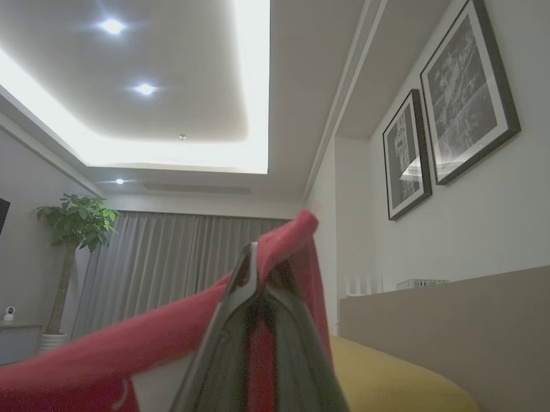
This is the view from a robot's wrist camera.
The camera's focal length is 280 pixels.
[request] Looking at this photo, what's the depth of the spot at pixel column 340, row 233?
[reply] around 207.7 cm
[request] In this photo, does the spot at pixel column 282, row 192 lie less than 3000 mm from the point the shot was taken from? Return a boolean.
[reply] false
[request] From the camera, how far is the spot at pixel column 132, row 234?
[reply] around 401.5 cm
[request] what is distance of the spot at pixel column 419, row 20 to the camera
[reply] around 149.4 cm
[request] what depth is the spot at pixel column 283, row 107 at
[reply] around 249.5 cm
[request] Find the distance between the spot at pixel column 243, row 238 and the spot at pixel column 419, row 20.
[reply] around 317.3 cm
